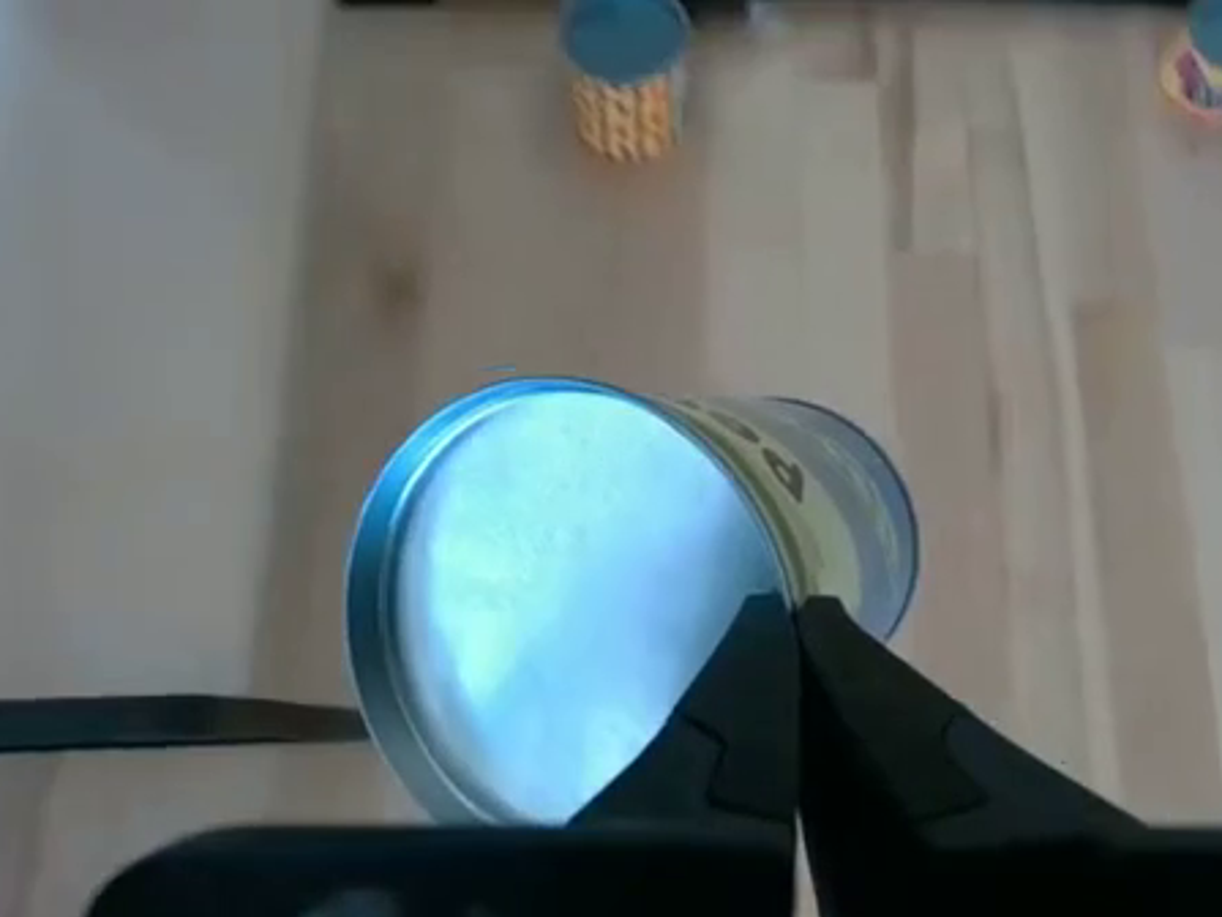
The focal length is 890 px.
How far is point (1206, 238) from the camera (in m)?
0.47
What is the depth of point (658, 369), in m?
0.45
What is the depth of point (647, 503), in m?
0.12
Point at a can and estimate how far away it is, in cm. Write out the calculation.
Location: (645, 39)
Edges: (574, 80), (683, 80)
Size in pixels = 683 - 574 = 109 px
Physical size: about 5.3 cm
Depth = focal length * physical size / size in pixels = 890 * 5.3 / 109 = 43.3 cm
